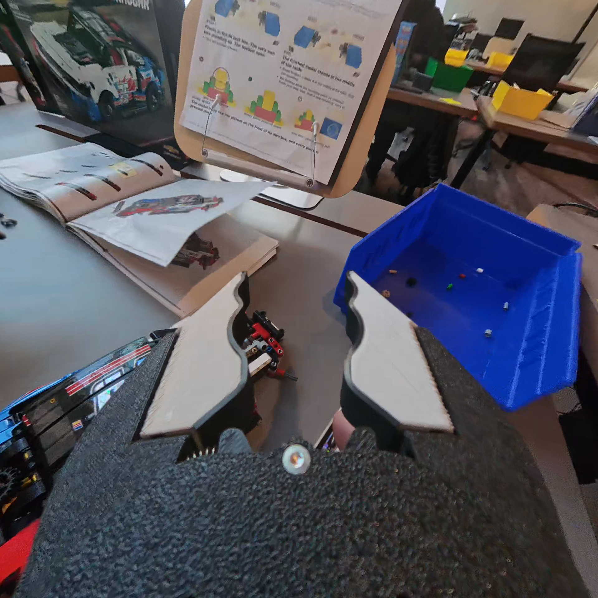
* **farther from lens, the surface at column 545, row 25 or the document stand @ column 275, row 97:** surface at column 545, row 25
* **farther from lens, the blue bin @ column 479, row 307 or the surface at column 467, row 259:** surface at column 467, row 259
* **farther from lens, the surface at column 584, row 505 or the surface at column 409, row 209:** surface at column 409, row 209
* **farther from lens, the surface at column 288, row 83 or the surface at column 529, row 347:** surface at column 288, row 83
